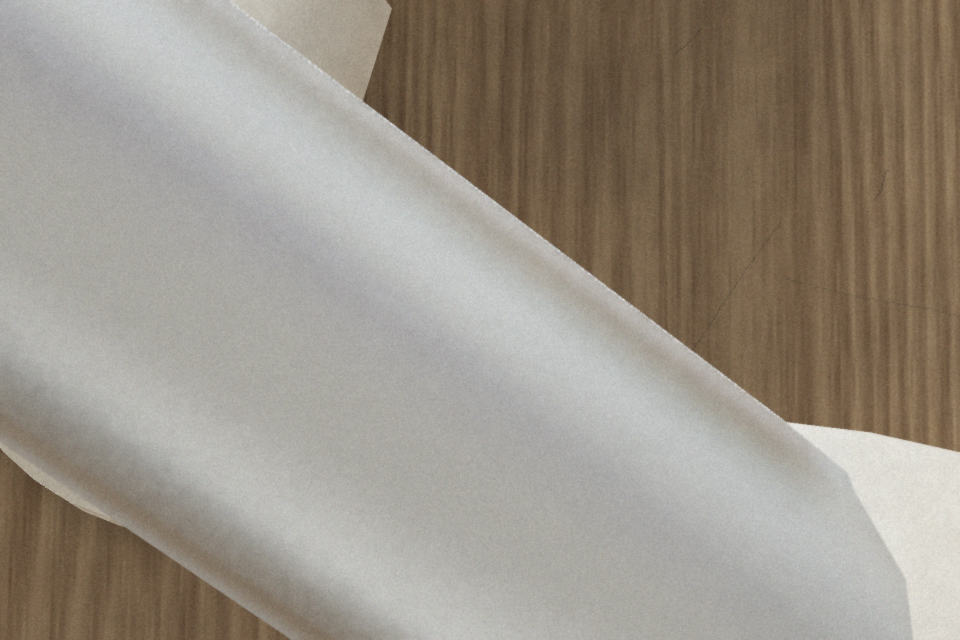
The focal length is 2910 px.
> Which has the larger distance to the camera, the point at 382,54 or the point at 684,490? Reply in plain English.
Ranking the point at 382,54 and the point at 684,490 by depth, the farther comes out as the point at 382,54.
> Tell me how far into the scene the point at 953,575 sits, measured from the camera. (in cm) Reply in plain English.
The distance between the lens and the point at 953,575 is 41.9cm.
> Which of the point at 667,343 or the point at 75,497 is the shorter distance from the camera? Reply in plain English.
Of the point at 667,343 and the point at 75,497, the one in front from the camera's view is the point at 667,343.
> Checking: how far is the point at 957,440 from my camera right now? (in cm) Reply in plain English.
From where the picture was taken, the point at 957,440 is about 75.1cm away.
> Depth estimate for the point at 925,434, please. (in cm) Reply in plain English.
Looking through the camera, the point at 925,434 is about 75.1cm away.
